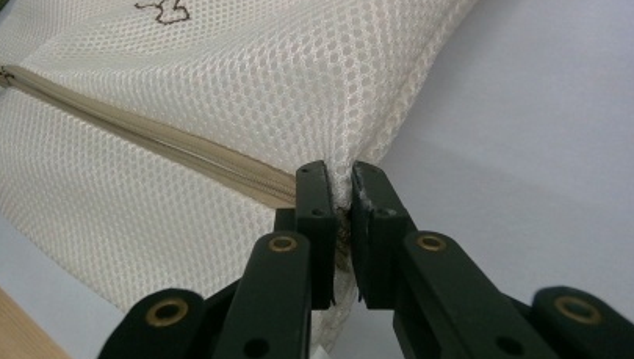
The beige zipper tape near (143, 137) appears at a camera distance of 16.3 cm.
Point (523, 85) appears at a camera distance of 16.1 cm.
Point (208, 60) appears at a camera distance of 14.3 cm.
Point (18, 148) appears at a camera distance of 19.2 cm.
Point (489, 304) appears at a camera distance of 5.4 cm.
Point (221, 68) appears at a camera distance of 13.5 cm.
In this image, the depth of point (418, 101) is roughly 17.3 cm.
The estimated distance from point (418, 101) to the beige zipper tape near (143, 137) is 13.7 cm.
